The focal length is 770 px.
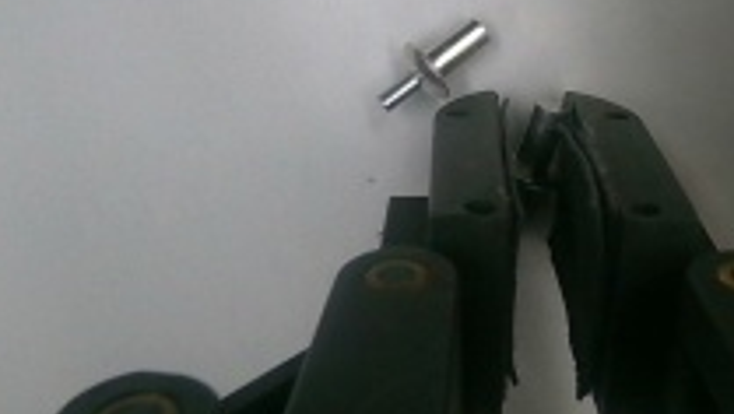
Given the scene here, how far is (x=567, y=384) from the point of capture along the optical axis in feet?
0.376

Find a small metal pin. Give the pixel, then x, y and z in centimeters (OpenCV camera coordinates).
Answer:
[433,64], at (1.0, -2.0, 10.7)

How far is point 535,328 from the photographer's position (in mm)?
111

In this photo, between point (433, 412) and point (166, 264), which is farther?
point (166, 264)

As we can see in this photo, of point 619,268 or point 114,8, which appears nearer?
point 619,268

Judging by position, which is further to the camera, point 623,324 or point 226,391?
point 226,391

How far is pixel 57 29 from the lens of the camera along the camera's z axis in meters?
0.114

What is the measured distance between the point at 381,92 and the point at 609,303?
0.050m

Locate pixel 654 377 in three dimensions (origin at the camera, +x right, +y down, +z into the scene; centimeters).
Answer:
(2.8, 1.7, 7.3)

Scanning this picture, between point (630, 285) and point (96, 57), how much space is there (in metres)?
0.082

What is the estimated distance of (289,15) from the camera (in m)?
0.109

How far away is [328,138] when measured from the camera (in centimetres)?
11.2

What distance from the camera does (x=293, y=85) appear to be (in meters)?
0.111

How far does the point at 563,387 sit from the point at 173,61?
7.5cm

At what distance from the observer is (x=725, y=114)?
0.104 meters

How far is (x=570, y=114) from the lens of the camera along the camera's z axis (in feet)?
0.336

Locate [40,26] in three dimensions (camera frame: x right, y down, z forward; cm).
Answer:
(-4.6, -2.6, 11.4)
